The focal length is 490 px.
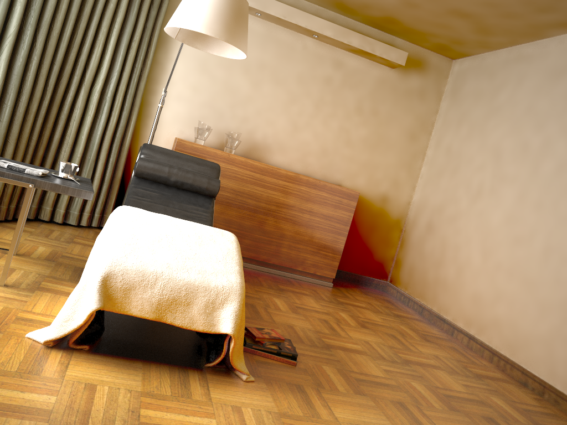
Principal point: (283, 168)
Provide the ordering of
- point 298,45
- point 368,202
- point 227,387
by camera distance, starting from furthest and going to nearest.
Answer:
point 368,202 > point 298,45 > point 227,387

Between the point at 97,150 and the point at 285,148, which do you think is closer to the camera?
the point at 97,150

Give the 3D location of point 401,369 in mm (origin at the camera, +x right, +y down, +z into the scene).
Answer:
(665, 1133, 2749)

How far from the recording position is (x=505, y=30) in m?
3.92

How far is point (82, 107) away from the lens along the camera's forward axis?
3.66 meters

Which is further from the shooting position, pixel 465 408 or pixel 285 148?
pixel 285 148

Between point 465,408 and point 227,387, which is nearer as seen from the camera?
point 227,387

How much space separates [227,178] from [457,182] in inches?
81.2

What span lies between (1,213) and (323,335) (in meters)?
2.28

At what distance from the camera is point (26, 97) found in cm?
322

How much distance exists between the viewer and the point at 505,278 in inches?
140

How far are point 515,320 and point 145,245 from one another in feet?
8.68

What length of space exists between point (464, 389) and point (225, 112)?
291 centimetres

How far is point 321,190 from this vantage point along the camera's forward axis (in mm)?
4298

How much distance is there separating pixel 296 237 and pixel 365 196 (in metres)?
0.99

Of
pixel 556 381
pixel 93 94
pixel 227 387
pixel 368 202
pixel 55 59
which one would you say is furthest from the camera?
pixel 368 202

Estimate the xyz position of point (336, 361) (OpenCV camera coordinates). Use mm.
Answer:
(283, 1019, 2587)

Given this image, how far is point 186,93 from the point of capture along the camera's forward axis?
437 cm

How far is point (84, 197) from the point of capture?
2.39 meters

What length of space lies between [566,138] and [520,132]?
459 mm

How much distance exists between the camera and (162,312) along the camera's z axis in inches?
74.8

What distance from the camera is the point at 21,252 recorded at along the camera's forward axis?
9.31ft

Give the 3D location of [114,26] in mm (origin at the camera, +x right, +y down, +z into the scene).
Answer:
(-1282, -1078, 3718)
